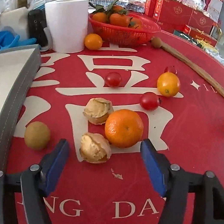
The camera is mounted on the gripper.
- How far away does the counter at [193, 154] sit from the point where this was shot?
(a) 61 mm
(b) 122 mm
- (b)
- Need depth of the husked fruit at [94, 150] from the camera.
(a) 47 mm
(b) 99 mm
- (b)
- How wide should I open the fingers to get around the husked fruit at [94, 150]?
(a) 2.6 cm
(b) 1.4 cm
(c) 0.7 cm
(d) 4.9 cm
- (a)
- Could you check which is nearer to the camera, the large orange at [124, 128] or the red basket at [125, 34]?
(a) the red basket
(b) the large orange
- (b)
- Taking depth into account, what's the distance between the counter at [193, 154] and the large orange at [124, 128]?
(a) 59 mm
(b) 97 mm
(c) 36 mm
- (b)
